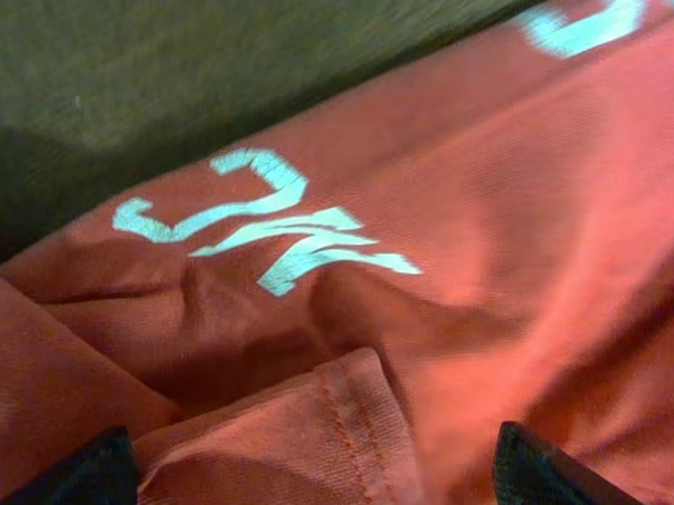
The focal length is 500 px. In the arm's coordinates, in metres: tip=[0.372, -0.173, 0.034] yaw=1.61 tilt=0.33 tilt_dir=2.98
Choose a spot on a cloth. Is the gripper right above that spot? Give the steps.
Cloth: at (495, 245)
Where the gripper would land: (309, 417)
Gap right in the picture ≈ 0.049 m
Gap up in the picture ≈ 0.037 m
Picture right, in the arm's axes = (cos(yaw), sin(yaw)) = (cos(1.61), sin(1.61)) = (-0.039, 0.999)
Picture up, in the arm's axes = (-sin(yaw), cos(yaw)) = (-0.999, -0.039)
Move = gap right × picture right + gap up × picture up = 0.049 × (-0.039, 0.999) + 0.037 × (-0.999, -0.039) = (-0.039, 0.048) m
Target = tip + move = (0.372, -0.173) + (-0.039, 0.048) = (0.333, -0.125) m
Length of the move = √((-0.039)² + 0.048²) = 0.062 m
Lined up (within 0.02 m)? 0.062 ≥ 0.02, so no
